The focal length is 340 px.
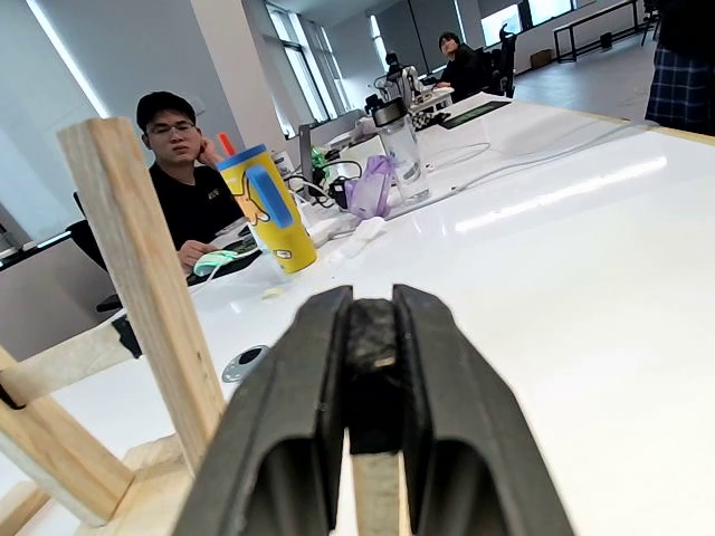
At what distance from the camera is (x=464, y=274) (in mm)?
365

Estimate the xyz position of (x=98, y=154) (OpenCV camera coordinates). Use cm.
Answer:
(-11.7, -5.7, 15.0)

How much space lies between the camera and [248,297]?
578 millimetres

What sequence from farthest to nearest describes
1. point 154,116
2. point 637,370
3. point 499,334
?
point 154,116, point 499,334, point 637,370

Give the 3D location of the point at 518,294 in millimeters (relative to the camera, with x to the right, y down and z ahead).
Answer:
(138, 9, 300)

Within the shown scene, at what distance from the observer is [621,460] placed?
0.16 meters

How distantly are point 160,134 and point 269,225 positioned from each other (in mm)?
945

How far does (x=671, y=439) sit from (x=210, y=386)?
244mm

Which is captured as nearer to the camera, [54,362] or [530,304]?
[54,362]

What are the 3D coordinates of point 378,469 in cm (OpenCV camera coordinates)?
(0.4, 4.3, 7.8)

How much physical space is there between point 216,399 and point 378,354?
174mm

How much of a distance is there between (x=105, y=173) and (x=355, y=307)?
14.3 centimetres

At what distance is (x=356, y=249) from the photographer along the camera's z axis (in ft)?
1.83

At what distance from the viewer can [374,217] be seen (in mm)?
609

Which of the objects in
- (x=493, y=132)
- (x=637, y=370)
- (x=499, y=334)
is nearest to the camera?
(x=637, y=370)

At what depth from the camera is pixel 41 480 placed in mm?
213

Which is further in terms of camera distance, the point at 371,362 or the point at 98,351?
the point at 98,351

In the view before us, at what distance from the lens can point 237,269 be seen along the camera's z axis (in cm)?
75.9

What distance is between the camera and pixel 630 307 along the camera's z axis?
23.7 centimetres

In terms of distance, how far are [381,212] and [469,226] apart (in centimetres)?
22.1

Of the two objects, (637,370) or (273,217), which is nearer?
(637,370)

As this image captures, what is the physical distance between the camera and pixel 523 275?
1.051 feet

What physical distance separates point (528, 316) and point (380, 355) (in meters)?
0.24
